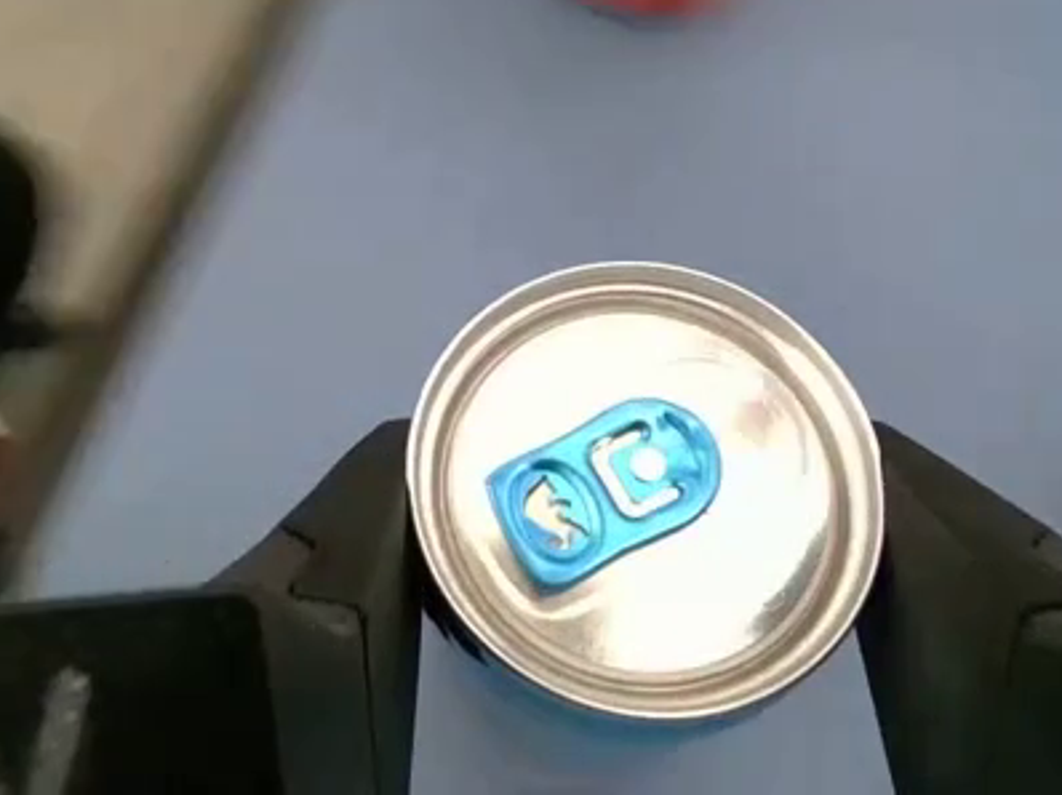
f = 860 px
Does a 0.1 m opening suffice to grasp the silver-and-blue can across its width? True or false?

True

